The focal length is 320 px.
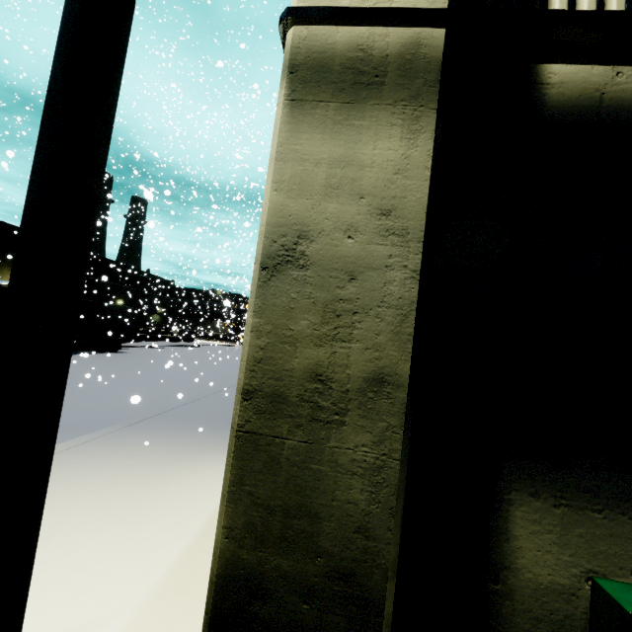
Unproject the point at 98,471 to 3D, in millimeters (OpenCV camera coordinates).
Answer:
(-4072, 2909, 5910)

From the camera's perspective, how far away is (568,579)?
173 centimetres

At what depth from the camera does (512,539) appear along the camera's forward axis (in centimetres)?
177

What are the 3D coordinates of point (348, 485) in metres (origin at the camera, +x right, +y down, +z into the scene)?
(0.17, 0.90, 1.68)

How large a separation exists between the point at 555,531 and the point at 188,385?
16940 millimetres

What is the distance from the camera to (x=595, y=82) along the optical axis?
1938 mm

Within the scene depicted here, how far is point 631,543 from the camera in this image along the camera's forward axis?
1.71m

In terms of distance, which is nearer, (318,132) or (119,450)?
(318,132)

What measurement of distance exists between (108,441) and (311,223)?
26.5 ft

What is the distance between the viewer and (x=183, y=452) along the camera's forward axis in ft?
23.8

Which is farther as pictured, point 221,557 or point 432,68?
point 432,68

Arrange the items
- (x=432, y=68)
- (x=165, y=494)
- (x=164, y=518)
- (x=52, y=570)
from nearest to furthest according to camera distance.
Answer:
(x=432, y=68)
(x=52, y=570)
(x=164, y=518)
(x=165, y=494)

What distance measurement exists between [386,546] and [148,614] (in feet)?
10.3

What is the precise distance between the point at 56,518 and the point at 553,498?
19.5 ft

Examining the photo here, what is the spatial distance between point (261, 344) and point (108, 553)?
13.7 feet

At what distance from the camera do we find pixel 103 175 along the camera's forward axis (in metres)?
1.45

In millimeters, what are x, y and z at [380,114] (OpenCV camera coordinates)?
(375, -1171, 1833)

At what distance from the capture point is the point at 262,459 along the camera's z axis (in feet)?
5.68

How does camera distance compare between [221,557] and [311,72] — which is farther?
[311,72]

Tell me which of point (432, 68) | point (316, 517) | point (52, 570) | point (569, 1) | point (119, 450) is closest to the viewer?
point (316, 517)

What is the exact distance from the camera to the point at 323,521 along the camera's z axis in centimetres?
167

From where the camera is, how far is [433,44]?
6.03ft

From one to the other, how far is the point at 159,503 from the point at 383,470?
198 inches
